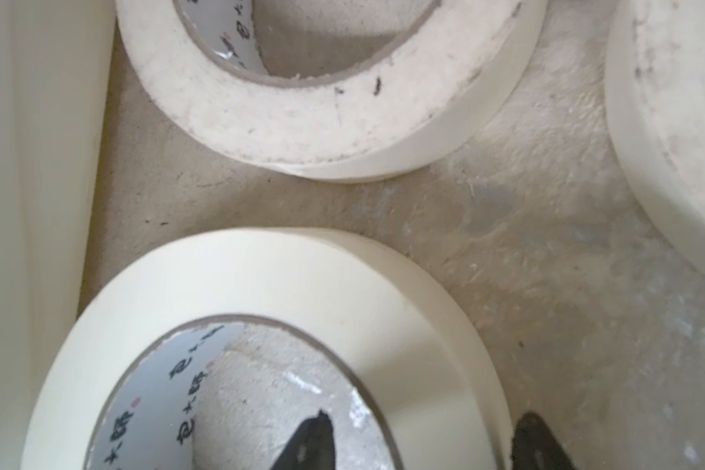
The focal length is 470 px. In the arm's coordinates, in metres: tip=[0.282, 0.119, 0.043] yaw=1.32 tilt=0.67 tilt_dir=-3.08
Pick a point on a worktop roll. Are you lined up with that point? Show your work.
Worktop roll: pixel (258, 275)
Going straight down, the gripper lands at: (419, 443)
Offset right in the image: about -0.038 m
Offset up in the image: about 0.031 m
Image right, in the arm's axes = (cos(yaw), sin(yaw)) = (cos(1.32), sin(1.32)) = (0.248, 0.969)
Image up, in the arm's axes = (-sin(yaw), cos(yaw)) = (-0.969, 0.248)
Move = offset right * image right + offset up * image up = -0.038 * (0.248, 0.969) + 0.031 * (-0.969, 0.248) = (-0.039, -0.029) m
Goal = tip + move = (0.282, 0.119) + (-0.039, -0.029) = (0.243, 0.090) m
Distance to move = sqrt((-0.039)^2 + (-0.029)^2) = 0.049 m
Lined up (within 0.02 m)? 0.049 >= 0.02, so no
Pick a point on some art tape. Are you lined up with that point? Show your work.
Art tape: pixel (331, 120)
Going straight down, the gripper lands at: (419, 443)
Offset right in the image: about -0.020 m
Offset up in the image: about 0.063 m
Image right, in the arm's axes = (cos(yaw), sin(yaw)) = (cos(1.32), sin(1.32)) = (0.248, 0.969)
Image up, in the arm's axes = (-sin(yaw), cos(yaw)) = (-0.969, 0.248)
Move = offset right * image right + offset up * image up = -0.020 * (0.248, 0.969) + 0.063 * (-0.969, 0.248) = (-0.066, -0.004) m
Goal = tip + move = (0.282, 0.119) + (-0.066, -0.004) = (0.216, 0.115) m
Distance to move = sqrt((-0.066)^2 + (-0.004)^2) = 0.066 m
Lined up (within 0.02 m)? 0.066 >= 0.02, so no
